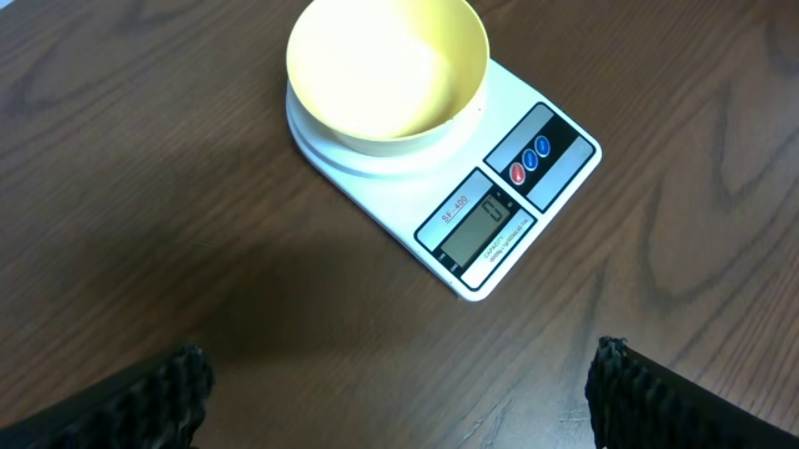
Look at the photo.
The three-part move needed to put the fingertips on the bowl at (387, 69) is 0.010 meters to the left, 0.046 meters up and 0.228 meters forward.
